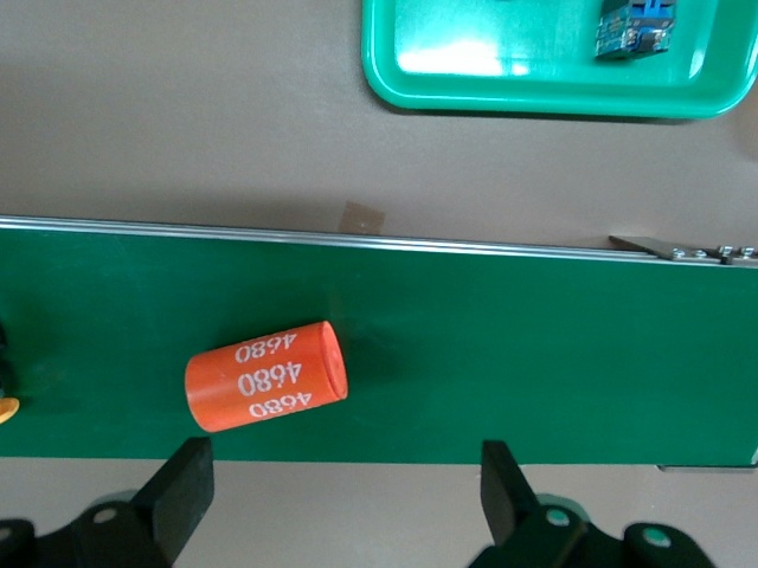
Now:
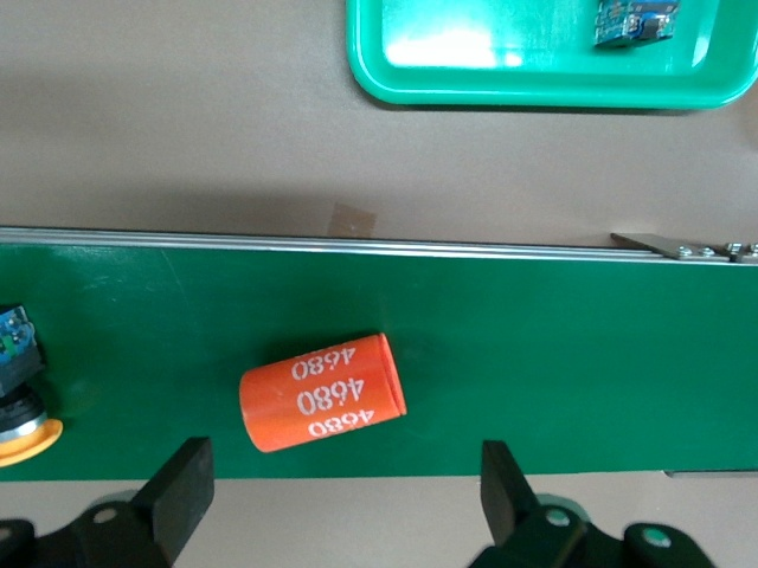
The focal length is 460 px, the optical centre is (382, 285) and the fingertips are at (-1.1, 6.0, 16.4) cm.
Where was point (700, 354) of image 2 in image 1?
[691, 352]
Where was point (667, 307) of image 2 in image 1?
[659, 305]
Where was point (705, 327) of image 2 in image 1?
[696, 325]
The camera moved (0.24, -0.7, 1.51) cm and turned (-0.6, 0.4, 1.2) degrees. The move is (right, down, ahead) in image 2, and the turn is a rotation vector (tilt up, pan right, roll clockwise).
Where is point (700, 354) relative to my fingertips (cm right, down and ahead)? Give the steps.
Match in image 1: (691, 352)
Lens distortion: small
Without the rotation = (691, 352) rotated by (0.6, -0.4, -1.2) degrees = (687, 340)
Parallax in y = 340 - 354 = -14 px
Pixels from centre = 340 - 285 = 55 px
Depth = (focal length × move down - pixels from centre × move ahead) / parallax = (460 × (-0.7) - 55 × 1.51) / (-14) = (-322 - 83.05) / (-14) = -405.05 / (-14) = 28.9 cm
Right of the camera ≈ 20.3 cm
Down from the camera ≈ 4.4 cm
From the fingertips = (right, down, depth) - fingertips = (20.3, 4.4, 28.9) - (-1.1, 6.0, 16.4) = (21.4, -1.6, 12.5) cm
Would the fingertips close on that exact spot? no
